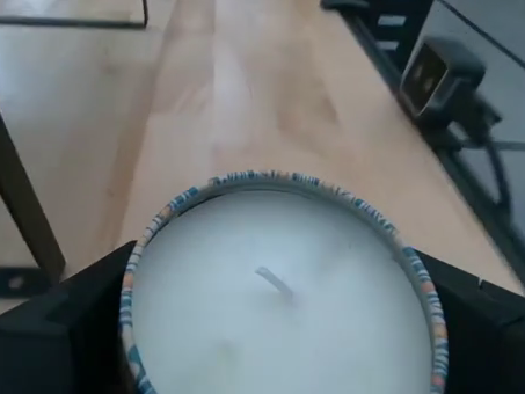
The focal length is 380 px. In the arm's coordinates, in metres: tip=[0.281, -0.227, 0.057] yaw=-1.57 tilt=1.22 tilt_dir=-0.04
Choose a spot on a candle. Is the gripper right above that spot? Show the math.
Candle: pixel (278, 290)
Spot straight below the gripper: (263, 254)
Error right in the picture: about -0.002 m
Error up in the picture: about -0.025 m
Picture right, in the arm's axes = (cos(yaw), sin(yaw)) = (cos(-1.57), sin(-1.57)) = (0.001, -1.000)
Picture up, in the arm's axes = (-sin(yaw), cos(yaw)) = (1.000, 0.001)
Move = error right * picture right + error up * picture up = -0.002 * (0.001, -1.000) + (-0.025) * (1.000, 0.001) = (-0.025, 0.002) m
New position = tip + move = (0.281, -0.227) + (-0.025, 0.002) = (0.256, -0.225) m
Distance to move = sqrt((-0.025)^2 + 0.002^2) = 0.025 m
Lined up (within 0.02 m)? 0.025 >= 0.02, so no
